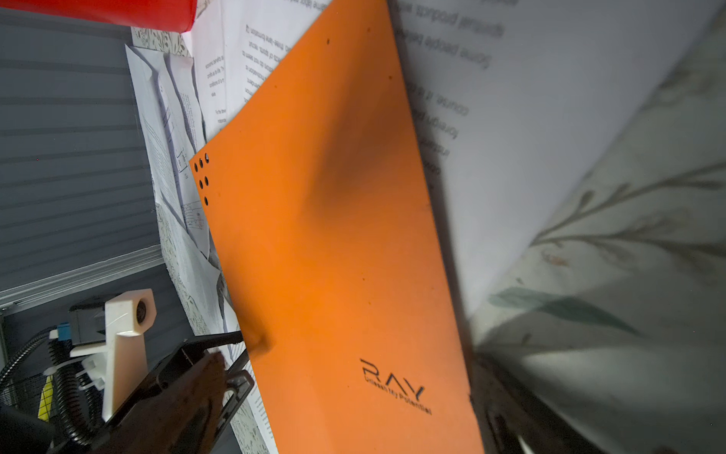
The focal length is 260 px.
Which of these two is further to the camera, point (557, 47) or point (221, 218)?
point (221, 218)

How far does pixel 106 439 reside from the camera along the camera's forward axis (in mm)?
177

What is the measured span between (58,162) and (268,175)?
589 mm

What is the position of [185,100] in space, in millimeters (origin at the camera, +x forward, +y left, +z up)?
(253, 183, 122)

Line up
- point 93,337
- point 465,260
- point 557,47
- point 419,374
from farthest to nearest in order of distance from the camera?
point 93,337
point 419,374
point 465,260
point 557,47

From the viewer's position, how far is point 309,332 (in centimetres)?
17.1

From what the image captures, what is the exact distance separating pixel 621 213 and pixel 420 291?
0.063m

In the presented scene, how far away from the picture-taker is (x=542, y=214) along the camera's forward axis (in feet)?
0.246

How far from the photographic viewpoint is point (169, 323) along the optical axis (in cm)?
76.7

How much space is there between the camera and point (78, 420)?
0.190 meters

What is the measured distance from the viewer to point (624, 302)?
6.9cm

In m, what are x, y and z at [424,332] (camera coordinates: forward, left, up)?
(0.111, -0.025, -0.041)

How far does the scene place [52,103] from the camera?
1.238ft

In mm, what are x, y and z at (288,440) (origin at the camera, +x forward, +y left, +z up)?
(252, 73, -195)

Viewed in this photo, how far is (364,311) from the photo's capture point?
13.1cm

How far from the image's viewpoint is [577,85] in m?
0.063

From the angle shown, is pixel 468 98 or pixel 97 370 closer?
pixel 468 98

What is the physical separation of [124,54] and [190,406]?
0.551m

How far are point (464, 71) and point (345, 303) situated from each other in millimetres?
110

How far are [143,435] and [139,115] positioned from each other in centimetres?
61.5

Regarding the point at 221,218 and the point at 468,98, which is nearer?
the point at 468,98

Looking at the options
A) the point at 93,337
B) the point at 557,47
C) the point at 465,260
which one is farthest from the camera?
the point at 93,337

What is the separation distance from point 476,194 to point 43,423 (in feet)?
1.112
